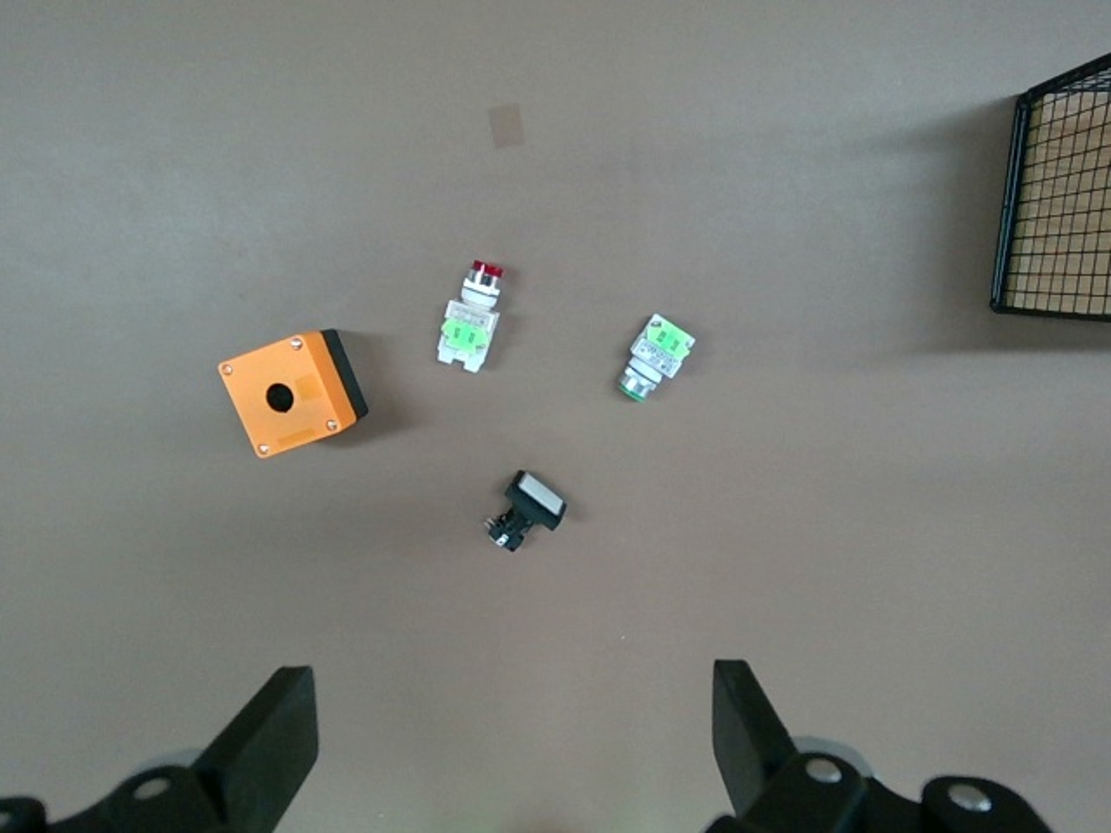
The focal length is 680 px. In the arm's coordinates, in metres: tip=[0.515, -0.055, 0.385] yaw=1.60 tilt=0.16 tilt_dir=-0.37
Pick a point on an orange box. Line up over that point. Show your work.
Orange box: pixel (295, 391)
Where the gripper would land: (578, 389)
Error right in the picture ≈ -0.205 m
Error up in the picture ≈ 0.011 m
Picture right, in the arm's axes = (cos(yaw), sin(yaw)) = (cos(1.60), sin(1.60)) = (-0.029, 1.000)
Picture up, in the arm's axes = (-sin(yaw), cos(yaw)) = (-1.000, -0.029)
Move = error right · picture right + error up · picture up = -0.205 · (-0.029, 1.000) + 0.011 · (-1.000, -0.029) = (-0.005, -0.205) m
Goal = tip + move = (0.515, -0.055) + (-0.005, -0.205) = (0.510, -0.260) m
Distance to move = √((-0.005)² + (-0.205)²) = 0.205 m
Lined up already (within 0.02 m)? 0.205 ≥ 0.02, so no
